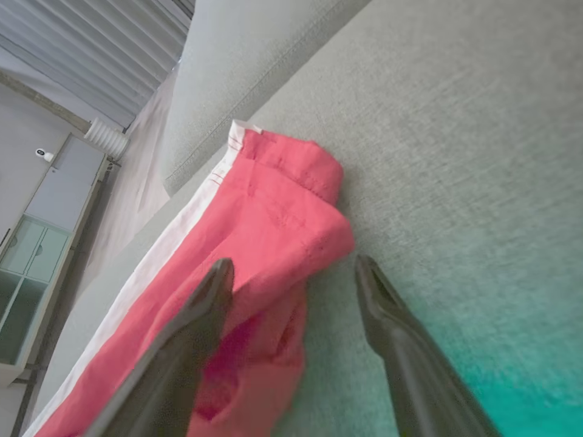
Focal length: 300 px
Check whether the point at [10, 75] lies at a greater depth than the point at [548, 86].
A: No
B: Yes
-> B
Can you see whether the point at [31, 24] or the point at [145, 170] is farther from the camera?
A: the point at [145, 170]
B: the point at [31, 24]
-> B
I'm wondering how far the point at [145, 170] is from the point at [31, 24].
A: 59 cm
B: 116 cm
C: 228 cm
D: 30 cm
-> C
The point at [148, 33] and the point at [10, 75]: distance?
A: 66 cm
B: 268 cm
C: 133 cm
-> C
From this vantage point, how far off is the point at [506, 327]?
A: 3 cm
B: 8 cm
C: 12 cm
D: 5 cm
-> B
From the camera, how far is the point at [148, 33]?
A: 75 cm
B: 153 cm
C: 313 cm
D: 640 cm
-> C
